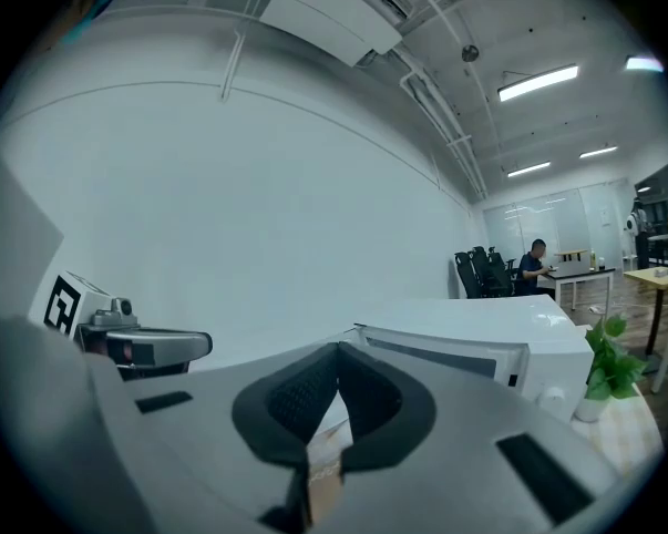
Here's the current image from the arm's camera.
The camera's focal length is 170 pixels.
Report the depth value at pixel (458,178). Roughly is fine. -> ~10 feet
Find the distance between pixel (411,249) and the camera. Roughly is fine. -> ~4 feet
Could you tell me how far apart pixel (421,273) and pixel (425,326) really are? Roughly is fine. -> ~4 feet
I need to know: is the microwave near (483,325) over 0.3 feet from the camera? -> yes
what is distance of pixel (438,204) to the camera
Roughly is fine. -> ~6 feet
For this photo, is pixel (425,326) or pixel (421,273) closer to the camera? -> pixel (425,326)
